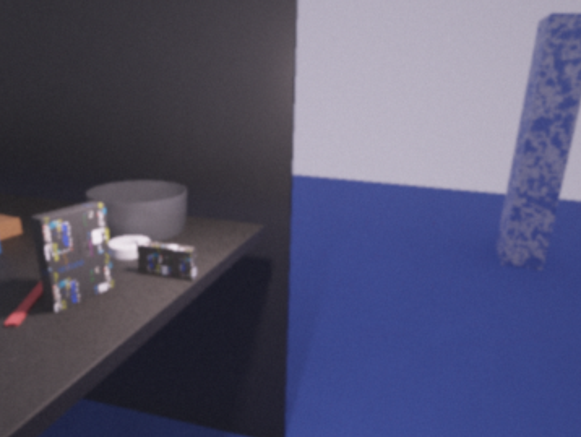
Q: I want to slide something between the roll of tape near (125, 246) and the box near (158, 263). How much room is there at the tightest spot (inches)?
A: 2.4
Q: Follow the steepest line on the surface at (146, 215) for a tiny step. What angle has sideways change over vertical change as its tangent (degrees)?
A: 5
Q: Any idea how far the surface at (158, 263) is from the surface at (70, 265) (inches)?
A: 5.5
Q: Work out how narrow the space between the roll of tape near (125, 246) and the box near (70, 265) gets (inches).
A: 4.1
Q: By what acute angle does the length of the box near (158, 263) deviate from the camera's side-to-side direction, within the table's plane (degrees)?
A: 16
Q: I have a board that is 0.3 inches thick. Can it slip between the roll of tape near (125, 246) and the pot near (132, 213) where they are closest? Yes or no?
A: yes
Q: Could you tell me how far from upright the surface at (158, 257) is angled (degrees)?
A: 0
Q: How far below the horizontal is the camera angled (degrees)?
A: 17
